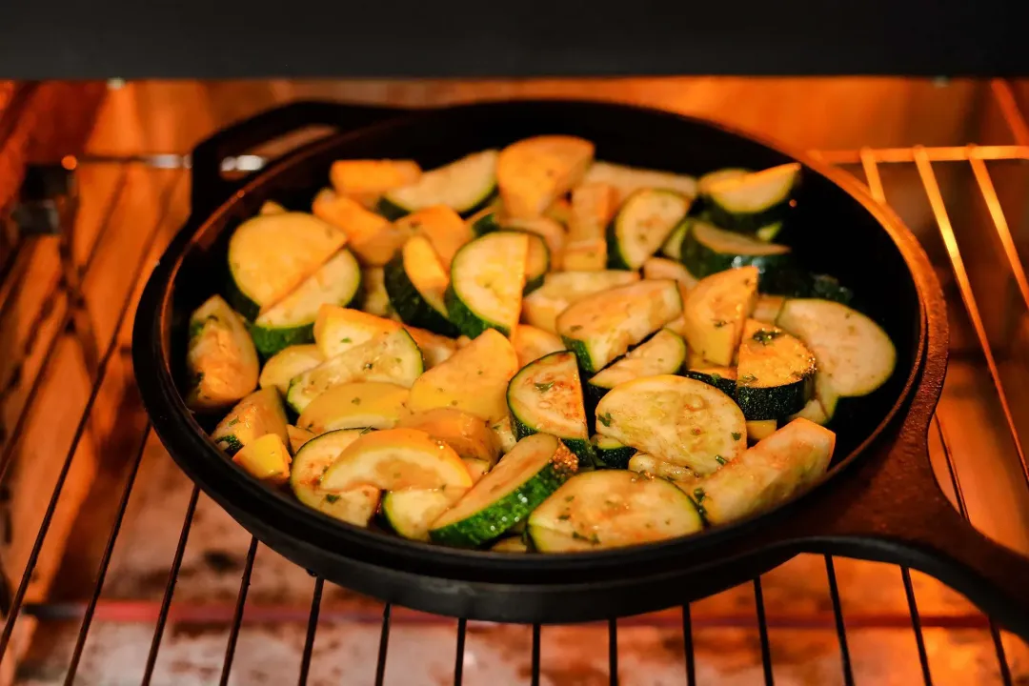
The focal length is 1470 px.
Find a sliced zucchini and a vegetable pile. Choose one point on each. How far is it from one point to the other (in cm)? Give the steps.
Sliced zucchini: at (612, 513), depth ≈ 46.4 cm
Vegetable pile: at (530, 347), depth ≈ 54.7 cm
Difference across the image ≈ 5.8 cm
Depth difference = 54.7 - 46.4 = 8.3 cm
Straight-line distance = √(difference across the image² + depth difference²) = √(5.8² + 8.3²) = 10.1 cm
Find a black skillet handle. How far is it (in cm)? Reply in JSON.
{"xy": [267, 133], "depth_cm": 61.3}
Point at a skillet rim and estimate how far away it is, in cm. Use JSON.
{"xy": [435, 555], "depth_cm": 42.7}
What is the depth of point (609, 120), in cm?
62.6
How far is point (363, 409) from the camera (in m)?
0.513
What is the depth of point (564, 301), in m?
0.566
